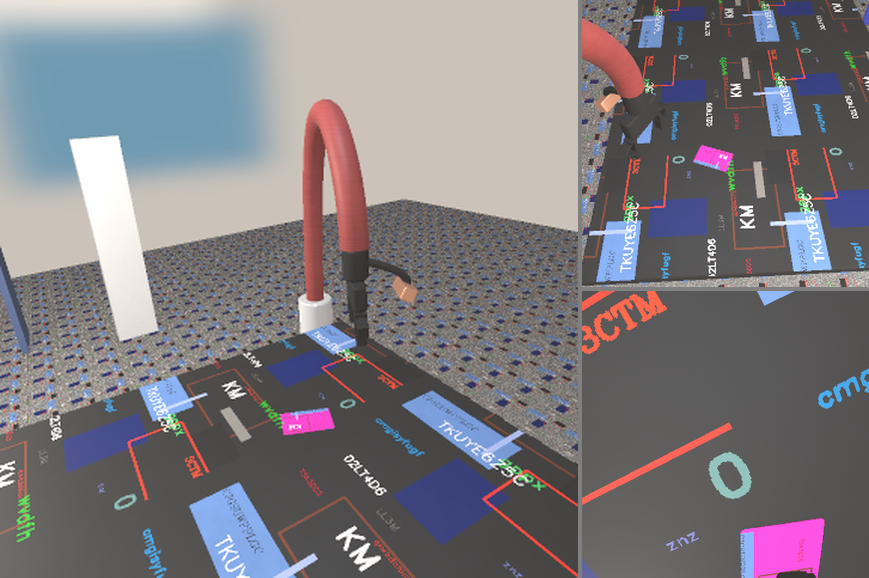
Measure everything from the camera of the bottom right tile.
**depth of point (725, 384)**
0.195 m

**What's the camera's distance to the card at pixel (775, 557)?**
0.239 m

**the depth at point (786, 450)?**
0.213 m

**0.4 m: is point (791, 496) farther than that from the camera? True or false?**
false

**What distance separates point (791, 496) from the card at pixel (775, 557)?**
0.045 m

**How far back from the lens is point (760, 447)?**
0.210 m

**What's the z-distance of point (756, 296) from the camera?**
0.181 m

